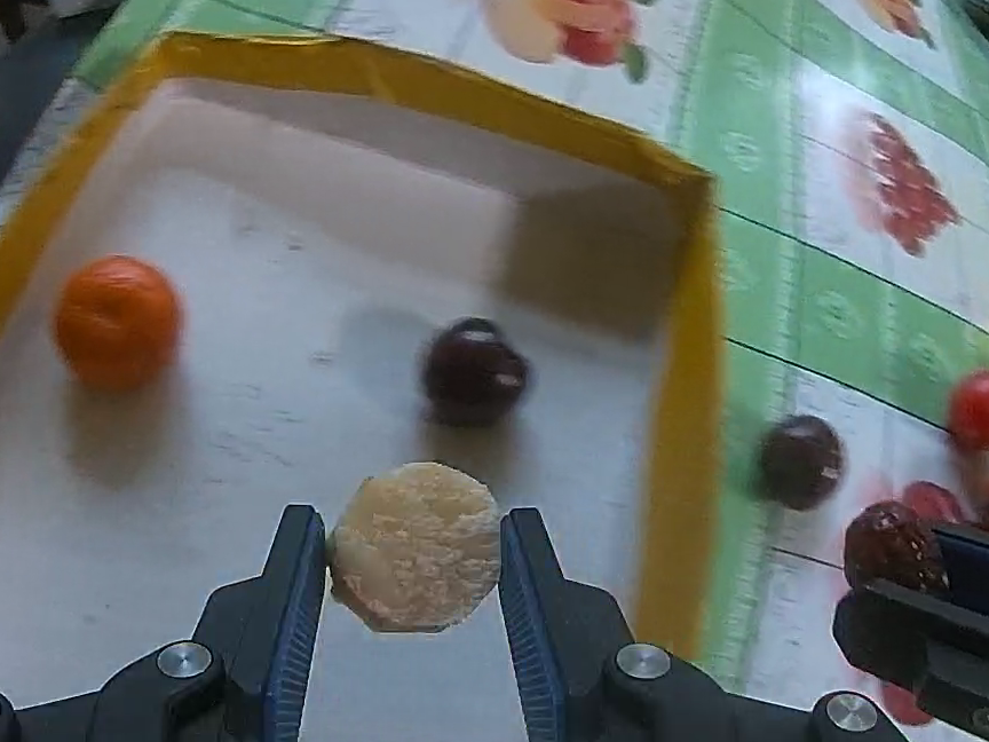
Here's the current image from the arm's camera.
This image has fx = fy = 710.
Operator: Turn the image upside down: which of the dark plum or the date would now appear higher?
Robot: the date
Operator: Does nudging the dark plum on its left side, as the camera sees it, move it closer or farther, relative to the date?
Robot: closer
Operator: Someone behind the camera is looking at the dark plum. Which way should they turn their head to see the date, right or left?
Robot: right
